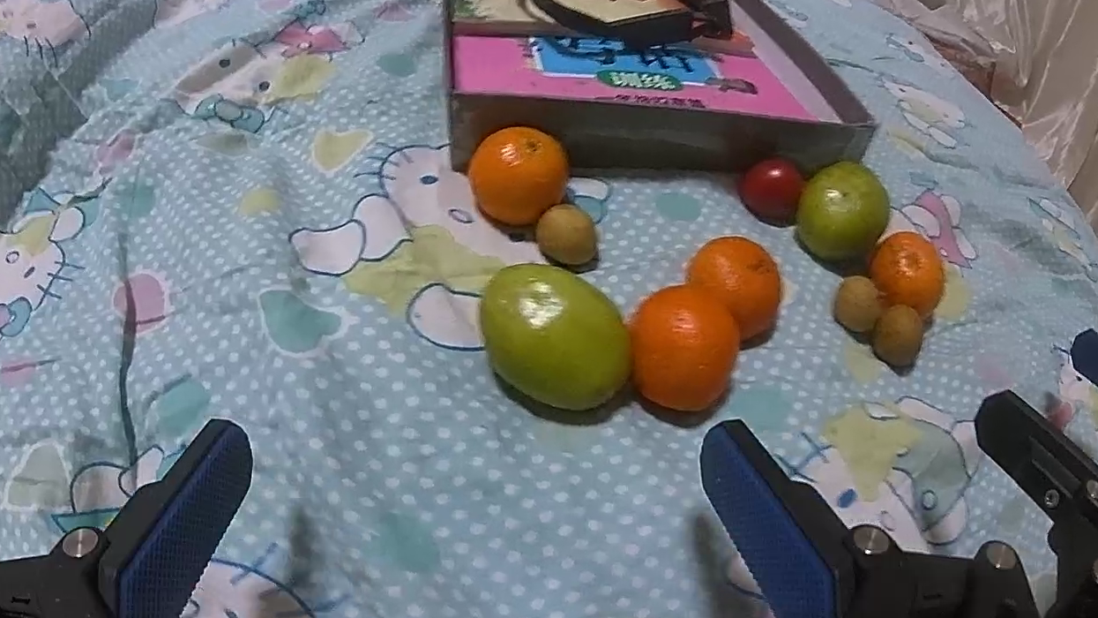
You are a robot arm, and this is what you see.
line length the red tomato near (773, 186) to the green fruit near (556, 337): 14.7cm.
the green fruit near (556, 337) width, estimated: 5.0cm.
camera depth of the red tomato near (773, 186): 22.4cm.
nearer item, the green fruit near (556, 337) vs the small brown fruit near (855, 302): The green fruit.
